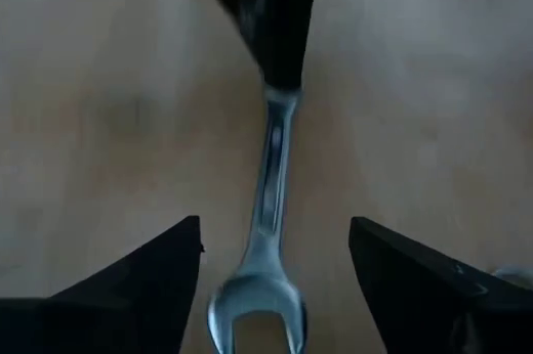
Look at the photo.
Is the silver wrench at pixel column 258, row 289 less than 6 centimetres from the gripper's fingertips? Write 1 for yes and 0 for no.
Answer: 1
